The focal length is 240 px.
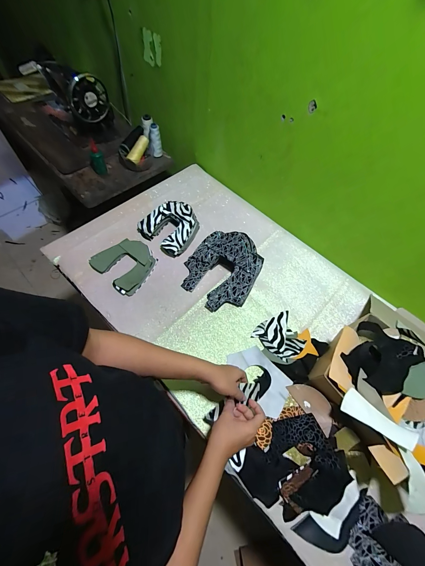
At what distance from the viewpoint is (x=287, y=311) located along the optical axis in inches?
25.72

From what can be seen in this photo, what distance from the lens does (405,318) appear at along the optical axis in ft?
2.22

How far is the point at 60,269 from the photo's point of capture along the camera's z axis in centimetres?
65.6

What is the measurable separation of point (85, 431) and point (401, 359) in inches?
21.87

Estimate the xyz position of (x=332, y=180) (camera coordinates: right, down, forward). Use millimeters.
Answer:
(303, -260, 607)

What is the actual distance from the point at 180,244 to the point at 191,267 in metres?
0.08

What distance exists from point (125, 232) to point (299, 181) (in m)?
0.53

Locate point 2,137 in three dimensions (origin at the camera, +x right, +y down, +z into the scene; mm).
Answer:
(-1606, -1122, 1778)

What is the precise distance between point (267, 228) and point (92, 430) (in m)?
0.73

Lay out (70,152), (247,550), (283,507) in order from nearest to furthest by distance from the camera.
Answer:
(283,507)
(70,152)
(247,550)

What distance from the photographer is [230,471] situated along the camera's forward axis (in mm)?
477

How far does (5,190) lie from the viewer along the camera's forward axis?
5.409 ft

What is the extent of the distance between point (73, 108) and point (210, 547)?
5.641 feet

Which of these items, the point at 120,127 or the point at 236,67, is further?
the point at 120,127

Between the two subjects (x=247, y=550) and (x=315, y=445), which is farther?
(x=247, y=550)

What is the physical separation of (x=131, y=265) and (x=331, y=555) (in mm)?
729

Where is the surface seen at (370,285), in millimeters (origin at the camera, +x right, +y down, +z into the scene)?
(460, 7, 707)

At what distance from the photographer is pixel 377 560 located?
0.43 m

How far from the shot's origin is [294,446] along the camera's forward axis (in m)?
0.49

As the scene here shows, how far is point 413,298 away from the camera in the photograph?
25.21 inches

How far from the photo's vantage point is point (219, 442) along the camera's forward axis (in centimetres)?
41.0

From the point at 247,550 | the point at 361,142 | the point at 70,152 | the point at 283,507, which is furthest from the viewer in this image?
the point at 247,550

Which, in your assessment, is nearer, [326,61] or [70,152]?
[326,61]
